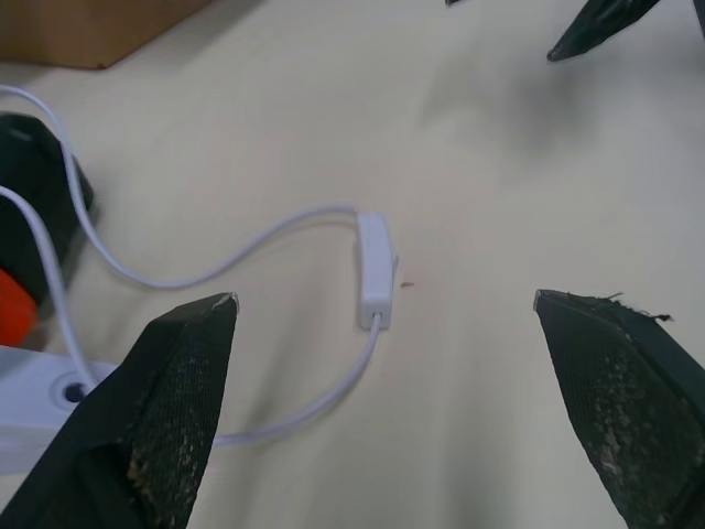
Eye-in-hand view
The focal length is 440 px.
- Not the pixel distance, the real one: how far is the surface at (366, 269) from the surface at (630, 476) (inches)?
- Approx. 5 in
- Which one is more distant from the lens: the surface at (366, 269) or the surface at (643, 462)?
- The surface at (366, 269)
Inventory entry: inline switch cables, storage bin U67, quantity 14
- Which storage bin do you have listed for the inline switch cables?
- The inline switch cables are listed in storage bin U67.
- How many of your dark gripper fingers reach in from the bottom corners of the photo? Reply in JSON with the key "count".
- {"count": 2}
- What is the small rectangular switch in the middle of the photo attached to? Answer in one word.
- Cord
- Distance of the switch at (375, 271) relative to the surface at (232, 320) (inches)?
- Approx. 4 in
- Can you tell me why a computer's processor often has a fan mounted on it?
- The fan moves heat away from the processor so that it doesn't overheat.
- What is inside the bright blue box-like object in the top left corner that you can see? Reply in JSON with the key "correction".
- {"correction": "The box-like object in the top left corner is brown, not bright blue, and its inside can't be seen."}
